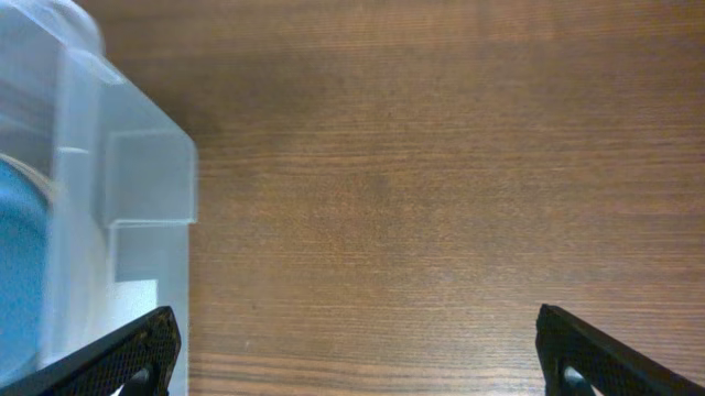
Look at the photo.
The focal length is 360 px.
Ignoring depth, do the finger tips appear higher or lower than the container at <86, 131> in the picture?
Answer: lower
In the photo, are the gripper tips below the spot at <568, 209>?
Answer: yes
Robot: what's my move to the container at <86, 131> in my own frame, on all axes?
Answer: left by 11.2 cm / up by 3.4 cm / forward by 7.6 cm
